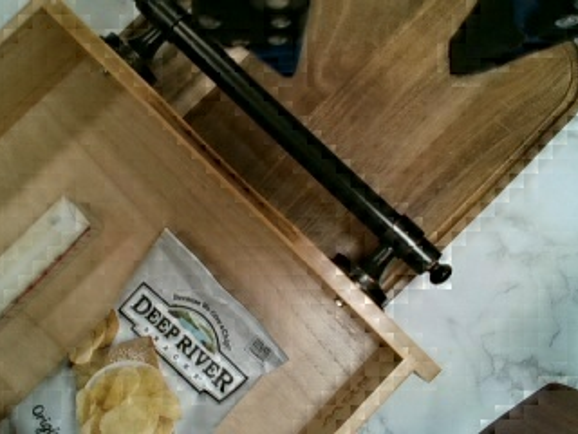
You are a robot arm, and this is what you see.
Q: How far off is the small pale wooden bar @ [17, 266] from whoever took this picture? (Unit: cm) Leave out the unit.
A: 39.5
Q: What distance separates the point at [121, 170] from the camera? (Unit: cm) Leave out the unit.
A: 43.5
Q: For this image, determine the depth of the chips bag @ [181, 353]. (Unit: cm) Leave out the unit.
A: 38.6
